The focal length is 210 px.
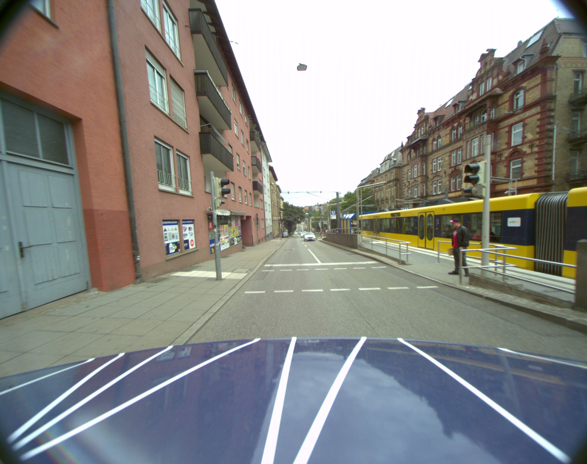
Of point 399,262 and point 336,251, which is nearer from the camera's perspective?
point 399,262

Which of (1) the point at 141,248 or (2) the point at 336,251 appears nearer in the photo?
(1) the point at 141,248

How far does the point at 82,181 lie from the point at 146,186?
76.3 inches

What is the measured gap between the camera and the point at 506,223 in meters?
7.31

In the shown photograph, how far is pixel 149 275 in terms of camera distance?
618 cm

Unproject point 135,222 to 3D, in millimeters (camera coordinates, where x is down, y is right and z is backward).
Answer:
(-330, -4472, -5799)

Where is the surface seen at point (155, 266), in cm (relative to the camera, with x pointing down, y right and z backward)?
(102, -438, -649)

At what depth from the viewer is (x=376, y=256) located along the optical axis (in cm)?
1113

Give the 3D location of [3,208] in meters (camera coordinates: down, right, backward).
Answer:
(-0.43, -4.72, -3.35)

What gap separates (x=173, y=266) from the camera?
740 cm

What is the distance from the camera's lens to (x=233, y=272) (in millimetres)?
8251

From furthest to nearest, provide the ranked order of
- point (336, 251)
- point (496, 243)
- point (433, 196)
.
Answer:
point (433, 196)
point (336, 251)
point (496, 243)

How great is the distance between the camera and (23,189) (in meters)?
3.61

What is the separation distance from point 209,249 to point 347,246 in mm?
11158

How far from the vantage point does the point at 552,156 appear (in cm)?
1978

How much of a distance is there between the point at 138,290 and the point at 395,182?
5256 cm

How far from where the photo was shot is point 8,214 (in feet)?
11.2

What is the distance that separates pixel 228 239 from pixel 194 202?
4.88 meters

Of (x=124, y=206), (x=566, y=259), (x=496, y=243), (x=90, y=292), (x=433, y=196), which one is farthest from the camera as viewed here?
(x=433, y=196)

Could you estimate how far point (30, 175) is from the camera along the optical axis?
3.67 metres

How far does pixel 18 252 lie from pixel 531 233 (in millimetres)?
12937

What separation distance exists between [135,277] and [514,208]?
12.0 m

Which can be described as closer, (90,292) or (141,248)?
(90,292)
